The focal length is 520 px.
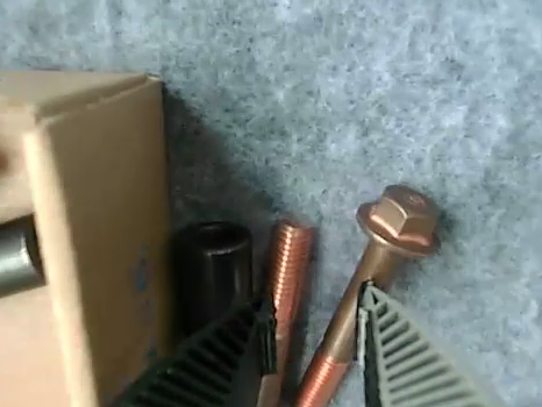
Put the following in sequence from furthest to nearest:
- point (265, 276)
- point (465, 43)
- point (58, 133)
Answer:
point (265, 276), point (465, 43), point (58, 133)

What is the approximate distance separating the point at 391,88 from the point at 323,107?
0.052 ft

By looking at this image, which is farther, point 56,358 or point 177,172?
point 56,358

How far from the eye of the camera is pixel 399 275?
0.14m

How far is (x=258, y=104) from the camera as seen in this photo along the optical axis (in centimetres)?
12.5

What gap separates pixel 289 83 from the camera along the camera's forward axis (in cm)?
12.2

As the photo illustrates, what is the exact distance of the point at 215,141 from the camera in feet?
0.42

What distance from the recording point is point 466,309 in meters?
0.14

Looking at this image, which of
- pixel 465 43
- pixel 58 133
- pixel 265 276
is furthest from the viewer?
pixel 265 276

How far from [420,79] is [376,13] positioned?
0.69 inches

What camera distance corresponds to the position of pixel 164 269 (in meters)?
0.13

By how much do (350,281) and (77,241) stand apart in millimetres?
73

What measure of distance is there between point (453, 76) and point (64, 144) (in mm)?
82

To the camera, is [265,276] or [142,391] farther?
[265,276]

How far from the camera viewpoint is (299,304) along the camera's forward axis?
142 mm

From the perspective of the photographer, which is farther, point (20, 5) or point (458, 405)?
point (20, 5)

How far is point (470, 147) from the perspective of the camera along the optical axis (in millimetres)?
122

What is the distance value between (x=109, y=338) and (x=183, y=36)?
0.07 metres

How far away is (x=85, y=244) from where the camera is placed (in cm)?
9.0

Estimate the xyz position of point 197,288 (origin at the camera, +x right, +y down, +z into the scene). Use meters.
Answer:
(-0.018, 0.021, 0.127)

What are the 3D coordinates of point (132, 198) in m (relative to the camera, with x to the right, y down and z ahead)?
(-0.028, -0.001, 0.109)

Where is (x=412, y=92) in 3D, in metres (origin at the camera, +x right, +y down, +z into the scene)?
(0.032, -0.025, 0.119)

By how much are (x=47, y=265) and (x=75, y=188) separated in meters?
0.01
